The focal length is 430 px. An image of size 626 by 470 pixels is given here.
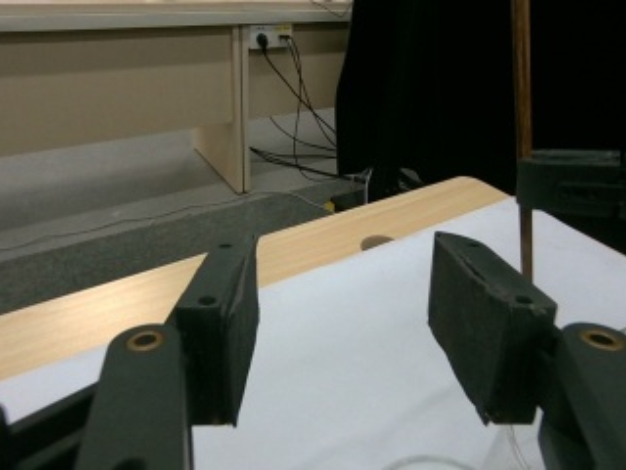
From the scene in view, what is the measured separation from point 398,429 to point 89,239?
1533mm

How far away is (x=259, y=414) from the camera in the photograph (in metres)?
0.28

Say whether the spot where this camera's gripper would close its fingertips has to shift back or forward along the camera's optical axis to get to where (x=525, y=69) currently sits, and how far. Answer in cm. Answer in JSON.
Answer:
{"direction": "forward", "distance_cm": 7.4}

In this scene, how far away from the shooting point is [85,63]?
50.40 inches

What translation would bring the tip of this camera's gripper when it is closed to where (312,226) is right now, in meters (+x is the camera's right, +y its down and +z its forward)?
(-0.010, -0.018, 0.400)

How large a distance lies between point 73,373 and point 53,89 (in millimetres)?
1267

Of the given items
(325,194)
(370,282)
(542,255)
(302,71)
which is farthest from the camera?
(325,194)

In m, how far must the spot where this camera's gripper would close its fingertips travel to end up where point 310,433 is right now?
0.20

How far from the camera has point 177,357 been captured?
0.06 metres

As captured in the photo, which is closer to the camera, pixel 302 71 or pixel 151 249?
pixel 151 249

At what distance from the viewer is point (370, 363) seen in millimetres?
327

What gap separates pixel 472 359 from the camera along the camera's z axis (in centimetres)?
8.3

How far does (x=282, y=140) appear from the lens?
2.36m

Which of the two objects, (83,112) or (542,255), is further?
(83,112)

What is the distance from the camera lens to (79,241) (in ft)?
4.98

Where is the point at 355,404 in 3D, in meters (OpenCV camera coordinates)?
(0.029, 0.118, 0.296)

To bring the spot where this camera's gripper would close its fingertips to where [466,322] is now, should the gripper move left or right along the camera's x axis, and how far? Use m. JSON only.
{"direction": "right", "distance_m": 0.022}

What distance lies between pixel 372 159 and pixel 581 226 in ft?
2.51

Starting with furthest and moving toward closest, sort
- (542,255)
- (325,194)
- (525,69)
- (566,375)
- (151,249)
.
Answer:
(325,194) → (151,249) → (542,255) → (525,69) → (566,375)

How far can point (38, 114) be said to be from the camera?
1283 millimetres

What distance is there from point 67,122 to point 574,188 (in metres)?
1.50

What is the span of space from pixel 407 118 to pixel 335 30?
485mm

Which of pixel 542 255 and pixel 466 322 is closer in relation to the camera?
pixel 466 322

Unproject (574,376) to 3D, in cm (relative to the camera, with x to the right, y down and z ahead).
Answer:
(3.7, 2.0, 6.0)

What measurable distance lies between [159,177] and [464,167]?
1.34 metres

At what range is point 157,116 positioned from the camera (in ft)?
4.93

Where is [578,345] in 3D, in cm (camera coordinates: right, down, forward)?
(4.1, 1.7, 6.5)
